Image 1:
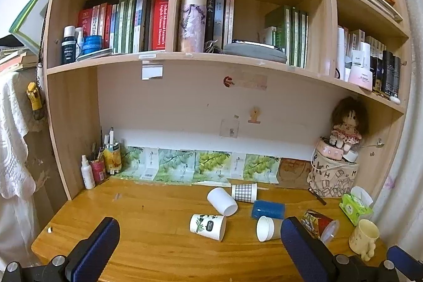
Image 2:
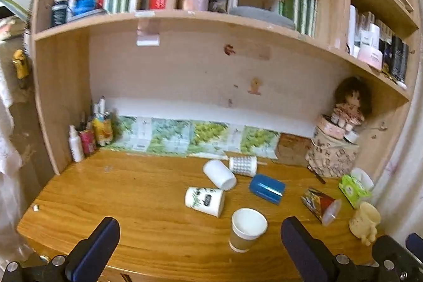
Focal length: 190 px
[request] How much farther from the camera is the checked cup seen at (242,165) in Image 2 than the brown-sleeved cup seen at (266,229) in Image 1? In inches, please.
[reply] 4.8
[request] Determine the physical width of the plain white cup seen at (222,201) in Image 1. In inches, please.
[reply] 2.4
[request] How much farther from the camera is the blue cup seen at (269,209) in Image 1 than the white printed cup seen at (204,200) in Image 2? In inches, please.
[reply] 3.6
